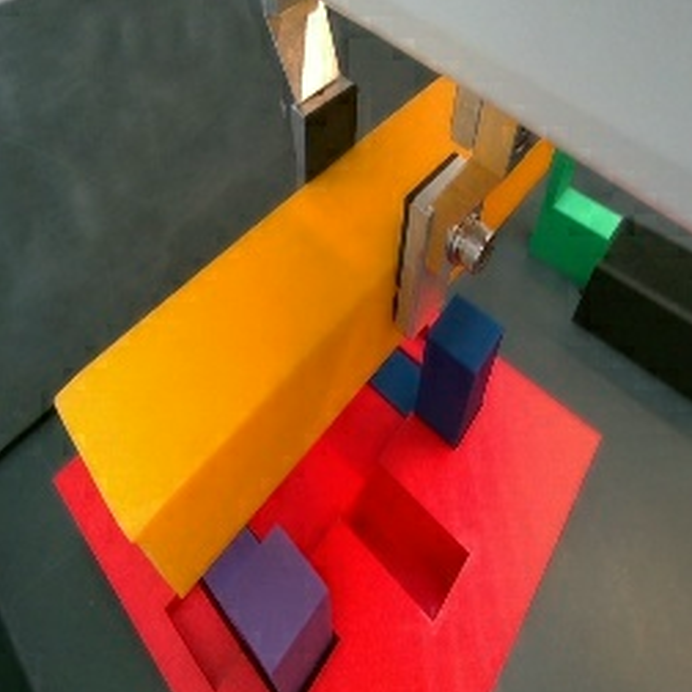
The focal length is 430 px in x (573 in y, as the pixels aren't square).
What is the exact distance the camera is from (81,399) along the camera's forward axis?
0.099m

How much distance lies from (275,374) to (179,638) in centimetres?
15.4

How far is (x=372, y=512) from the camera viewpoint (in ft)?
0.906

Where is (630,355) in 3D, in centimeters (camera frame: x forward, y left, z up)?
(34.9, -23.1, -0.6)

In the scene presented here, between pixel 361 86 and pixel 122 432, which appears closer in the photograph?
pixel 122 432

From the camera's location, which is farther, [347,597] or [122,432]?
[347,597]

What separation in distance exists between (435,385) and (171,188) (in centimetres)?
27.8

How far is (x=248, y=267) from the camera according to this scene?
0.118m

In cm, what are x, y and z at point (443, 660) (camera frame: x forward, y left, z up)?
(19.9, -4.5, -11.0)

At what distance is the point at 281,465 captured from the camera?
0.386 ft

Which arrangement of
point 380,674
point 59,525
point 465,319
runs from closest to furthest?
1. point 380,674
2. point 465,319
3. point 59,525

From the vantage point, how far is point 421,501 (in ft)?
0.777

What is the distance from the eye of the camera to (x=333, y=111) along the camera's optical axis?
13.1 centimetres

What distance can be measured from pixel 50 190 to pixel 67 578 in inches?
8.57

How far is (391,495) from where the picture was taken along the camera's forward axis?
0.254 m

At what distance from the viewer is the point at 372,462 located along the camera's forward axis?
0.260m

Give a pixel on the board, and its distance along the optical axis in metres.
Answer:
(520, 520), 0.231 metres

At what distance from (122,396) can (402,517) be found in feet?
0.628
